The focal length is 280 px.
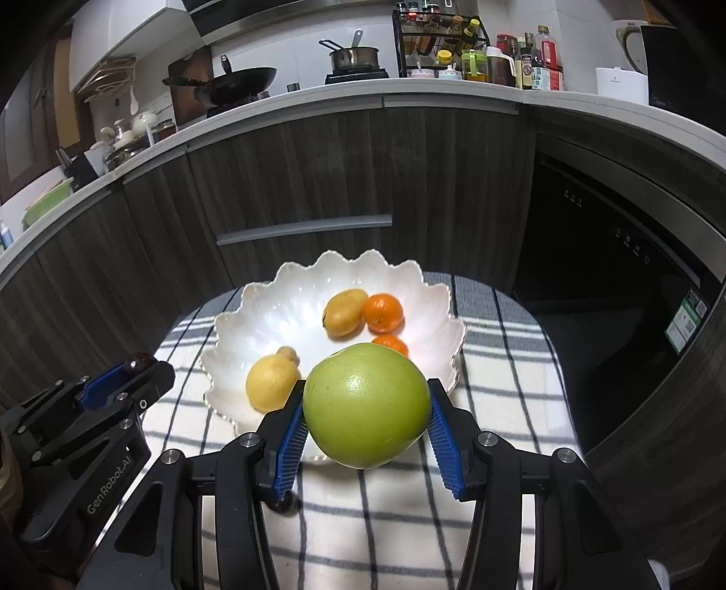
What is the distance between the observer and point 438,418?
8.9 centimetres

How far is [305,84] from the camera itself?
0.902 meters

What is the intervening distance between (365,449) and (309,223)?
2.593 feet

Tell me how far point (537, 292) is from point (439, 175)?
1.401 feet

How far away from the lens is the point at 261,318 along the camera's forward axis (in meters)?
0.356

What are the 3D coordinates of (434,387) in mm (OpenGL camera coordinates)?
(26, -29, -104)

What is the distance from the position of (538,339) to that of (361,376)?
1.065 ft

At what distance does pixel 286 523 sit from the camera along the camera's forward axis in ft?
0.633

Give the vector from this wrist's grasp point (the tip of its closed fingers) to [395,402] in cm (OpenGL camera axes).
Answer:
(0.8, 0.8, 4.4)

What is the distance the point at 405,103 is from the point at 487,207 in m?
0.372

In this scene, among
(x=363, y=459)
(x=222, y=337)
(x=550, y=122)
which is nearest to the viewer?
(x=363, y=459)

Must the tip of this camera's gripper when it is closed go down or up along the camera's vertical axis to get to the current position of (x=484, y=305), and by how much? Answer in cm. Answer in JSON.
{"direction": "up", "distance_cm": 4.7}

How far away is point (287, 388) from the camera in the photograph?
0.259 metres

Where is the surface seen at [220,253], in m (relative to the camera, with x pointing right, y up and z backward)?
(-0.508, 0.202, -0.860)

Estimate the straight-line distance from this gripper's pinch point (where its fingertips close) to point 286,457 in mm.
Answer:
63

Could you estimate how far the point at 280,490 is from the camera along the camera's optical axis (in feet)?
0.197

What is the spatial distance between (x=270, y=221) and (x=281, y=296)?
1.691ft

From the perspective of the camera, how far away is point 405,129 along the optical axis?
1.942 feet

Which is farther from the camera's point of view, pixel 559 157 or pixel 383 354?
pixel 559 157

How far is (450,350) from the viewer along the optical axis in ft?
0.857

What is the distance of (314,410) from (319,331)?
0.278 metres

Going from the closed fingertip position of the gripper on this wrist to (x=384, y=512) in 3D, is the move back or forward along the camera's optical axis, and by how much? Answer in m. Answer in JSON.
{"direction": "forward", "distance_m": 0.070}

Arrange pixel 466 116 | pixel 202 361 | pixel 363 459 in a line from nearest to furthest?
pixel 363 459 → pixel 202 361 → pixel 466 116

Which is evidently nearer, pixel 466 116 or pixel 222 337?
pixel 222 337

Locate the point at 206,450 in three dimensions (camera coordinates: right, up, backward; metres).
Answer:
(-0.181, -0.155, -0.248)

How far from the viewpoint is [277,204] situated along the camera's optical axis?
75.0 centimetres
